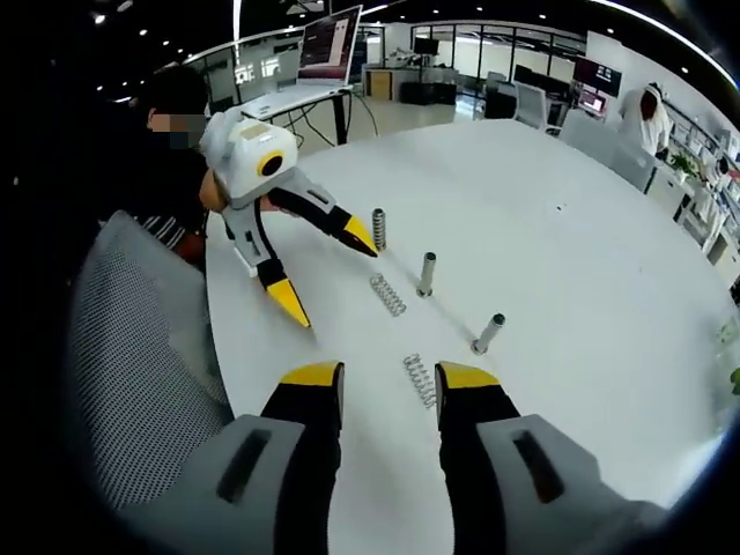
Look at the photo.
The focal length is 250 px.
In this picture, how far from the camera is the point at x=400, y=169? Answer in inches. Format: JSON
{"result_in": 19.9}

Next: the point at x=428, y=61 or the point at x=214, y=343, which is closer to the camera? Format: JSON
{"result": "point at x=214, y=343"}

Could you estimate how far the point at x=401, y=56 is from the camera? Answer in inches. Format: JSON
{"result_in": 136.6}

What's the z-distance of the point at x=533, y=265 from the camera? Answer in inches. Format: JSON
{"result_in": 11.9}

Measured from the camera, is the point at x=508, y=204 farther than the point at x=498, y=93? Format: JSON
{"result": false}

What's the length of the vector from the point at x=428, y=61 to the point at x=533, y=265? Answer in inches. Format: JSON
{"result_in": 198.1}

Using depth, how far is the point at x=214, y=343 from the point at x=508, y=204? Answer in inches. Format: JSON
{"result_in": 20.6}

